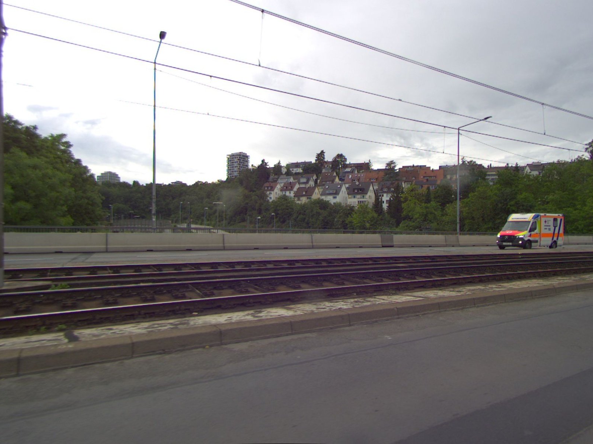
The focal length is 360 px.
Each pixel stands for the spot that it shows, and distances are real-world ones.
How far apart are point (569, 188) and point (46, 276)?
282 ft

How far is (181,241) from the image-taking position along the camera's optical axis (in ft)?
64.3

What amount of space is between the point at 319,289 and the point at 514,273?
7.47 meters

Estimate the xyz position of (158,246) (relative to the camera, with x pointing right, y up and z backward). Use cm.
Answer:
(-721, -126, -1885)

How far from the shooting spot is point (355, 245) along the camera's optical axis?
25085mm

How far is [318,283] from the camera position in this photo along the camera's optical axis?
895 cm

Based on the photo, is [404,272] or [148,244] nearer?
[404,272]

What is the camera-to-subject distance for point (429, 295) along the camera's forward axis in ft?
25.3

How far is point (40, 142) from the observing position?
31031mm

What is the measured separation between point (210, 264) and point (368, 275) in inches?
204

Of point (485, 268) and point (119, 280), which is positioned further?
point (485, 268)

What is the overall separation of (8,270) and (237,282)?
6061 millimetres

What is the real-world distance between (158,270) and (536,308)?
341 inches

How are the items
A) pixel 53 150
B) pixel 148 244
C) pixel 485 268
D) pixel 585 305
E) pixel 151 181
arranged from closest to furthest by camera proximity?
pixel 585 305, pixel 485 268, pixel 148 244, pixel 151 181, pixel 53 150

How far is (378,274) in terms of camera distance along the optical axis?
35.1 ft

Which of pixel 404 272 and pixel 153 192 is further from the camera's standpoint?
pixel 153 192

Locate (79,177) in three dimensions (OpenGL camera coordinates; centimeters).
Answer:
(-1872, 367, -3094)

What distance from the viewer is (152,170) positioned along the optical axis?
21.3 meters

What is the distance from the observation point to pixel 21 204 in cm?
2012

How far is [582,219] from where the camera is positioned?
188 feet

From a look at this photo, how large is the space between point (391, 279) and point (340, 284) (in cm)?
183

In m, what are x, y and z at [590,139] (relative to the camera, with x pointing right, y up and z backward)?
(45.22, 12.26, -57.73)

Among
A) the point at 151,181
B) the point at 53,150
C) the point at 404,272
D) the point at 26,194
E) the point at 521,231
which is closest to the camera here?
the point at 404,272
